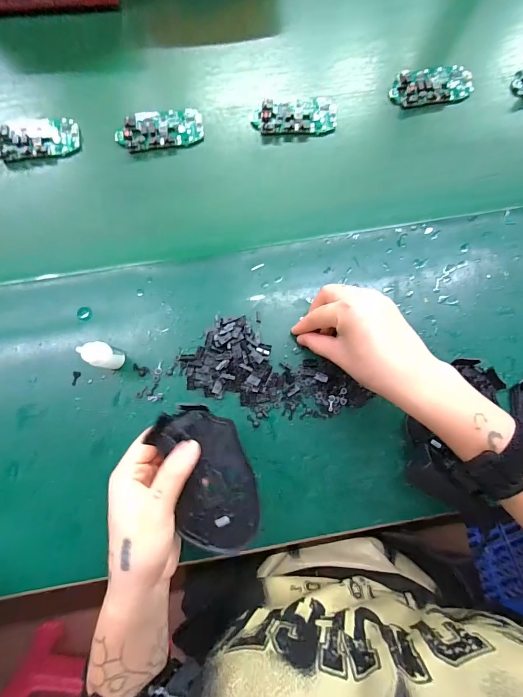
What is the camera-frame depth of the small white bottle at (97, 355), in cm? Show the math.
Opposite edges: (78, 346), (119, 369)
True span across the view ≈ 4.3 cm
Span in the image = √((119 - 78)² + (369 - 346)²) = 47 px
Focal length ≈ 350 px
Distance = focal length × true span / span in the image = 350 × 4.3 / 47 = 32.0 cm
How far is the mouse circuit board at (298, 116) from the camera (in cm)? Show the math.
Opposite edges: (251, 119), (337, 118)
True span across the view ≈ 10.0 cm
Span in the image = √((337 - 251)² + (119 - 118)²) = 86 px
Distance = focal length × true span / span in the image = 350 × 10.0 / 86 = 40.7 cm
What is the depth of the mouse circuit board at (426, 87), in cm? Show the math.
Opposite edges: (388, 92), (473, 82)
True span across the view ≈ 10.1 cm
Span in the image = √((473 - 388)² + (92 - 82)²) = 86 px
Distance = focal length × true span / span in the image = 350 × 10.1 / 86 = 41.1 cm
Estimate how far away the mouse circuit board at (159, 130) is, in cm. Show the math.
Opposite edges: (114, 136), (203, 125)
True span across the view ≈ 10.3 cm
Span in the image = √((203 - 114)² + (136 - 125)²) = 90 px
Distance = focal length × true span / span in the image = 350 × 10.3 / 90 = 40.1 cm
